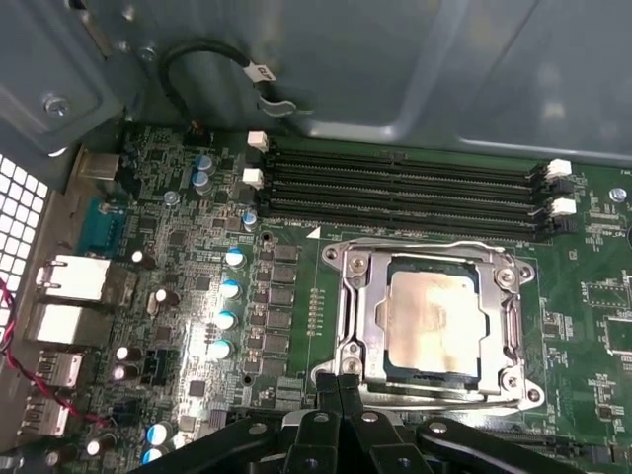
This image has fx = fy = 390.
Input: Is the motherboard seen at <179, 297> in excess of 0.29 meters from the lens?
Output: No
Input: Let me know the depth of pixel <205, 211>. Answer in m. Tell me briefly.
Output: Maybe 0.194 meters.
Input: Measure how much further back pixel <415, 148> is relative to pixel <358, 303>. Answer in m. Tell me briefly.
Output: About 0.029 meters.
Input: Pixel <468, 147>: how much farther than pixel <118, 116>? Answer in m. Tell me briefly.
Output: My estimate is 0.043 meters.
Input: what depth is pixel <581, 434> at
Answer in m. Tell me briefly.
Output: 0.168 meters from the camera.
